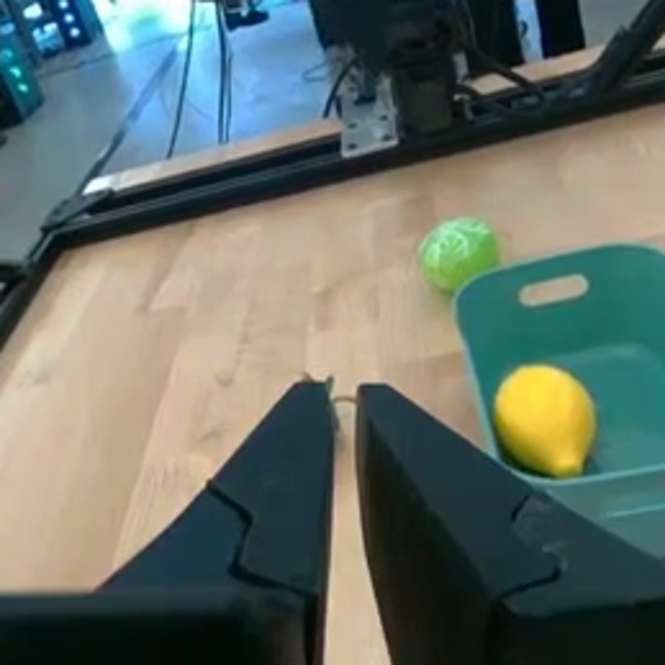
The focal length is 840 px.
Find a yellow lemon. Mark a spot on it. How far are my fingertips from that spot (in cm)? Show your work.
Where the fingertips would meet: pixel (348, 429), depth ≈ 11.0 cm
Yellow lemon: pixel (540, 401), depth ≈ 35.6 cm
Forward = object depth - fingertip depth = 35.6 - 11.0 = 24.6 cm
Right of the fingertips ≈ 10.5 cm
Down from the fingertips ≈ 3.1 cm
Total distance = √(forward² + right² + down²) = √(24.6² + 10.5² + 3.1²) = 26.9 cm
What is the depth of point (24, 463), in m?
0.505
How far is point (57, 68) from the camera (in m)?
5.448
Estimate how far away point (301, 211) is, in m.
0.698
